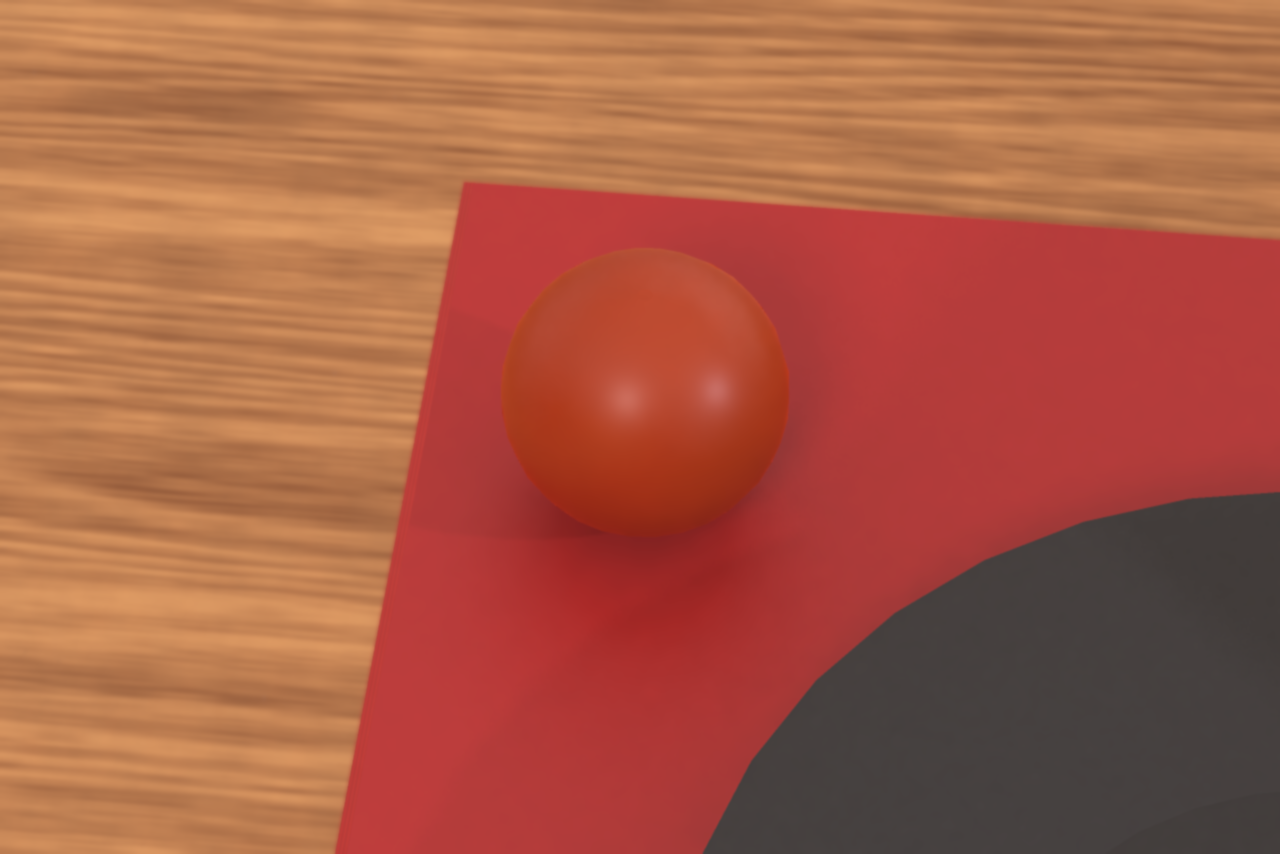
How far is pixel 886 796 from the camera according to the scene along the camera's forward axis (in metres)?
0.39

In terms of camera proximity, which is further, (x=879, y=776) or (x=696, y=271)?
(x=696, y=271)

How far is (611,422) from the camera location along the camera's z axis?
16.14 inches

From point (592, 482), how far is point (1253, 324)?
112 mm

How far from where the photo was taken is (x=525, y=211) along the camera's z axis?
47.9 cm

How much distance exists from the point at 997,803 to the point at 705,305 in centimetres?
7.6

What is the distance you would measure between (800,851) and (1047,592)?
0.169 feet

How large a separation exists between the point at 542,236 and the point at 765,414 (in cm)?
7.1

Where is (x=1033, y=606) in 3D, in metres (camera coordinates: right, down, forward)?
(0.052, 0.024, 0.409)

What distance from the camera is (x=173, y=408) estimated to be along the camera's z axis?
1.43m

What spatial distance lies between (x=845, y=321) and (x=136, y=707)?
0.90m

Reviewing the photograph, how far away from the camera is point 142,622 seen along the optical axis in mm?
1348

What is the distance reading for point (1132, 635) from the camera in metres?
0.41

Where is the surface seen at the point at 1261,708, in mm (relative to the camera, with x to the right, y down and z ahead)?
(82, 37, 408)

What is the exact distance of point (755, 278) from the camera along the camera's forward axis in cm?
47.0

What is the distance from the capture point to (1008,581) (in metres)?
0.41

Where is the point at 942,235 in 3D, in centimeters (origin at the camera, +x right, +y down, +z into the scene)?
(4.6, -2.9, 47.5)

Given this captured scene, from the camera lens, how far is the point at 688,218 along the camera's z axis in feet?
1.57

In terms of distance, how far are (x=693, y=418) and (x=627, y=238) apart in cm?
7.1
